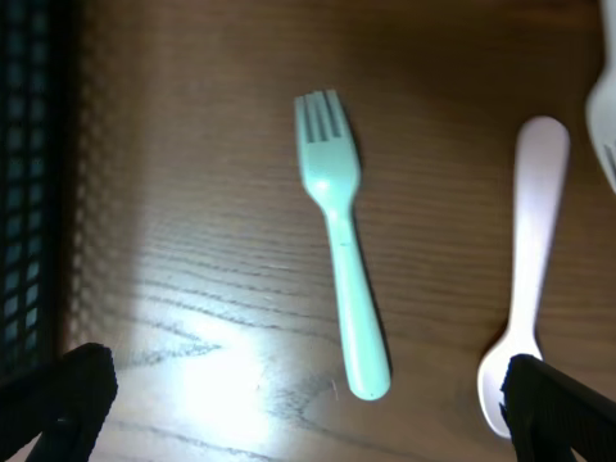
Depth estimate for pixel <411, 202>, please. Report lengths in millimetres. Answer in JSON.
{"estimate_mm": 204}
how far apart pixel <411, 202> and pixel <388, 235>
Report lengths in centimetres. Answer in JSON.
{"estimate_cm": 2.0}
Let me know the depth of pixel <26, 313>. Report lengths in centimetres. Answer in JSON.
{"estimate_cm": 19.2}
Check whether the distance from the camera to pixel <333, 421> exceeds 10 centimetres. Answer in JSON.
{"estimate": true}
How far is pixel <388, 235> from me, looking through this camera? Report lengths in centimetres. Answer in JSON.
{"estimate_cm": 20.8}
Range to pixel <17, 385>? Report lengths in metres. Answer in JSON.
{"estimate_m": 0.075}
